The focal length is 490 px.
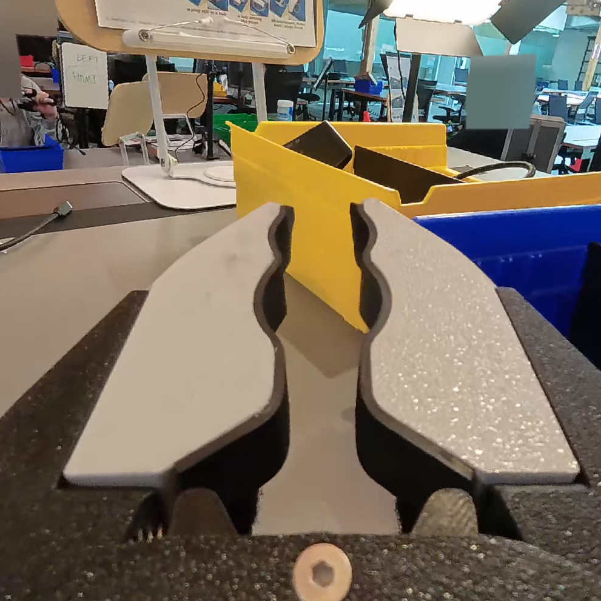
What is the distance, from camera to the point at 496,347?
8.2 cm

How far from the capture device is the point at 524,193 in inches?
12.65

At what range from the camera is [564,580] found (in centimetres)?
5.2

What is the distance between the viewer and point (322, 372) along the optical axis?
29.1 centimetres

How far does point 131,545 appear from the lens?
0.057 meters

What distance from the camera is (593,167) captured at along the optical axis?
157.0 centimetres
